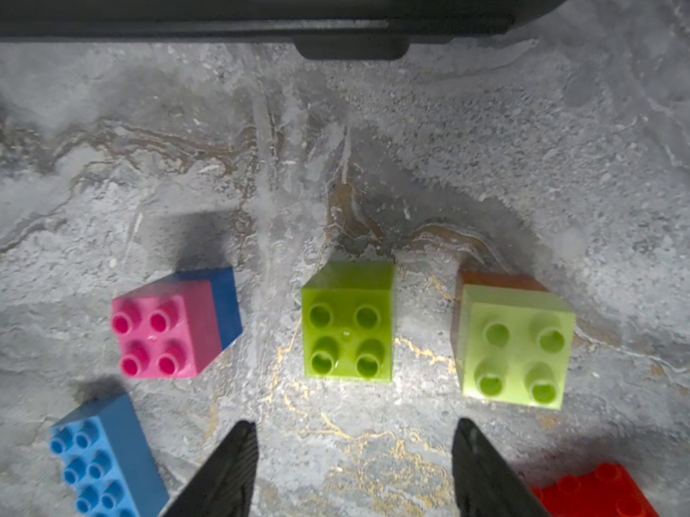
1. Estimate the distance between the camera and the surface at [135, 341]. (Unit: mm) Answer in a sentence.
The distance from the camera to the surface at [135, 341] comes out to 143 millimeters.
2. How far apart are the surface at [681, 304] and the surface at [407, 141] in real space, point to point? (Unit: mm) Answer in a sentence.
Taking depth into account, the surface at [681, 304] and the surface at [407, 141] are 124 millimeters apart.
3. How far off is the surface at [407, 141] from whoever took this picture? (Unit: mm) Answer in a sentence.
In camera coordinates, the surface at [407, 141] has a depth of 143 millimeters.
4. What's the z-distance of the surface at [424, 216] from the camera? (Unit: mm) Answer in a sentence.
The range from the camera to the surface at [424, 216] is 148 millimeters.
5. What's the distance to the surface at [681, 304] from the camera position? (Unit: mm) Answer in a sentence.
Along the camera's viewing axis, the surface at [681, 304] is 136 millimeters out.
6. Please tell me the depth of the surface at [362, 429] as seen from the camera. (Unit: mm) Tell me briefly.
The surface at [362, 429] is at a depth of 174 millimeters.
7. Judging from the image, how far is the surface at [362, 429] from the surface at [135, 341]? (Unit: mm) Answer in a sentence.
Taking depth into account, the surface at [362, 429] and the surface at [135, 341] are 107 millimeters apart.
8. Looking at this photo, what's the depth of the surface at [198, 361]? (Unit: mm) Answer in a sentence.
The distance from the camera to the surface at [198, 361] comes out to 143 millimeters.
